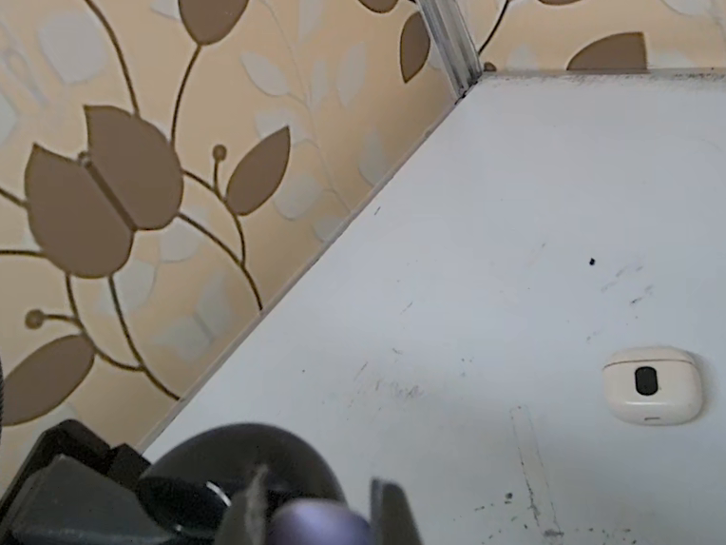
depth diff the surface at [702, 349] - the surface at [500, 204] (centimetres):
-19
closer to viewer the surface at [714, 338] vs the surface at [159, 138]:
surface at [714, 338]
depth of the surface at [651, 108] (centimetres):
63
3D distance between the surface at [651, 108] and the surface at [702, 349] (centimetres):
28
